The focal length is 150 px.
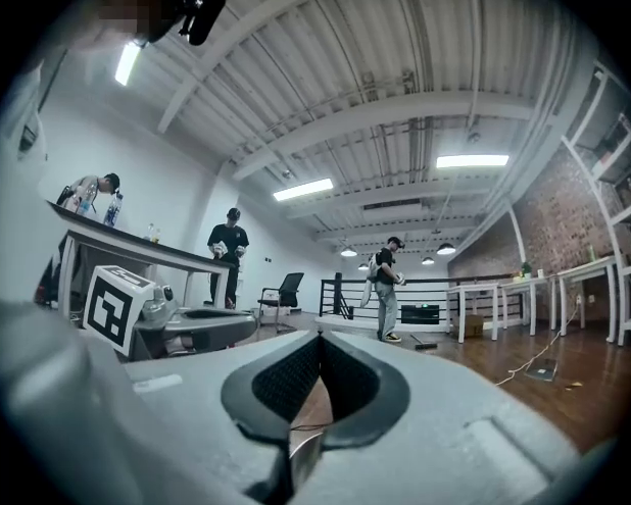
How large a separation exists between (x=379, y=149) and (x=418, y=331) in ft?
10.89

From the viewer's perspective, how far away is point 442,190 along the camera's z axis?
8.066ft

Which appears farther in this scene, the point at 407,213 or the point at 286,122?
the point at 407,213

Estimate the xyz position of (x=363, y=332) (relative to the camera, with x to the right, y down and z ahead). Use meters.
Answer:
(0.839, 1.394, 2.429)

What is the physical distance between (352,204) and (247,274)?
2.84m

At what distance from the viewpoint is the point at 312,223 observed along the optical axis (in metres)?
5.19

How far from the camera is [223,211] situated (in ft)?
8.44

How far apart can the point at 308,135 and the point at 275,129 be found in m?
0.65

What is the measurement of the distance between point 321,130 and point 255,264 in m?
2.89

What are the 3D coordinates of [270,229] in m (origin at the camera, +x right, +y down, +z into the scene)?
(-1.150, -0.593, 3.790)

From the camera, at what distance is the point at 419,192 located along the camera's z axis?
2.70 meters

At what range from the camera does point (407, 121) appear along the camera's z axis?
1625 mm

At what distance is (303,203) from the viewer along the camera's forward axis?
4053 mm

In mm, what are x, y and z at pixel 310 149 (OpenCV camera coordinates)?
(-92, -1802, 2395)

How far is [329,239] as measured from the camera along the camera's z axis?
5490 millimetres

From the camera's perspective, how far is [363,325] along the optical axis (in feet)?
9.19

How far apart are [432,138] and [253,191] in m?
3.65

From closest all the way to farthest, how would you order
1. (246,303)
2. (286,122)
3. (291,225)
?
(286,122) < (246,303) < (291,225)

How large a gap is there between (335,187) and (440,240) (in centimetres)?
482.6

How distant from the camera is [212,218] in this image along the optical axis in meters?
2.41

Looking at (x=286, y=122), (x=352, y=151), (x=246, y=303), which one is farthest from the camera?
(x=246, y=303)

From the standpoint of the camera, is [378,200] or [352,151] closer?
[352,151]

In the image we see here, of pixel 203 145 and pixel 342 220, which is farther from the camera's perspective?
pixel 342 220
